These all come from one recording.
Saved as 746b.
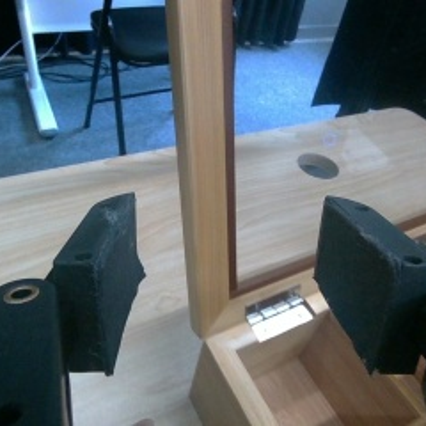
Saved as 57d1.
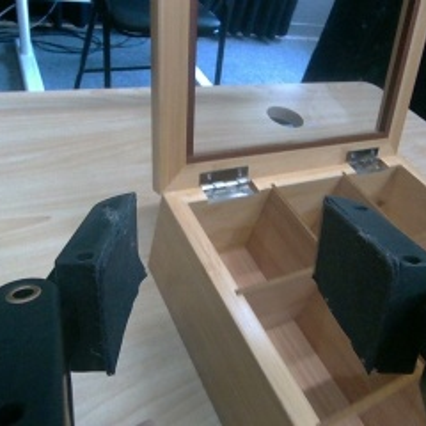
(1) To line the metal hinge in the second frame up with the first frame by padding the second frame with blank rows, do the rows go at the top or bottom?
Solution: top
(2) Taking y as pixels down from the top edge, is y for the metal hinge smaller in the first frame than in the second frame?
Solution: no
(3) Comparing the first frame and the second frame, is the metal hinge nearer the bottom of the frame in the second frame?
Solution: no
